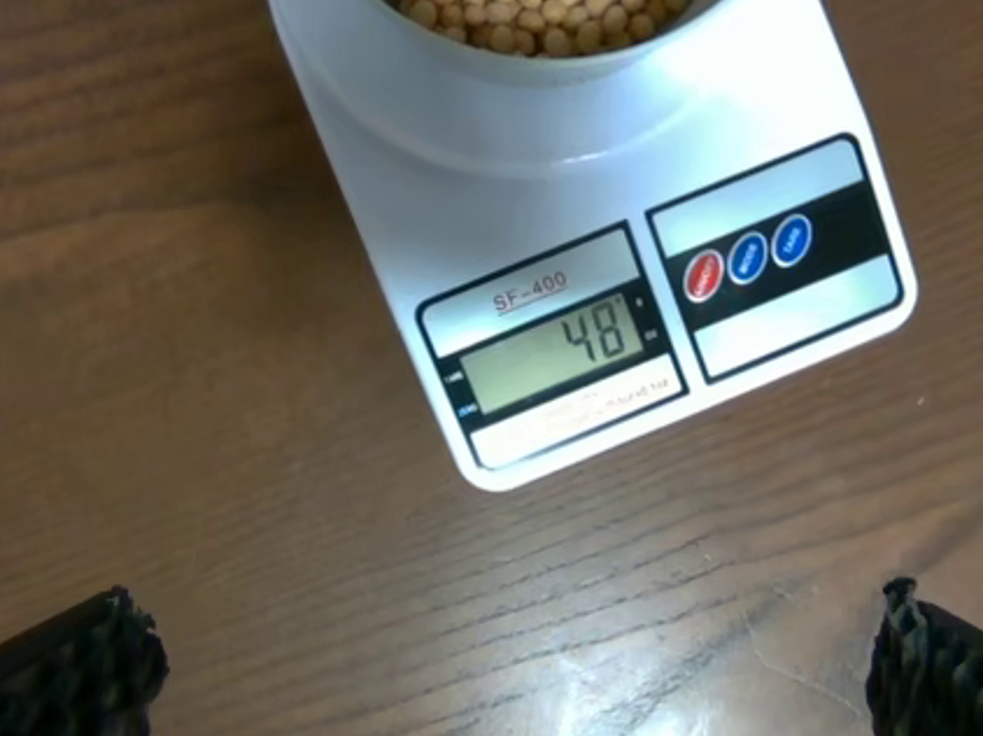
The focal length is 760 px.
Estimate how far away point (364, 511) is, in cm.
24.0
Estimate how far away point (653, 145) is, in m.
0.22
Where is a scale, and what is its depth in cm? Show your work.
Location: (630, 224)
Edges: (362, 235), (835, 43)
Apparent size = √((835 - 362)² + (235 - 43)²) = 510 px
Actual size ≈ 15.0 cm
Distance = focal length · actual size / apparent size = 760 · 15.0 / 510 = 22.4 cm
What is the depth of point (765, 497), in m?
0.24
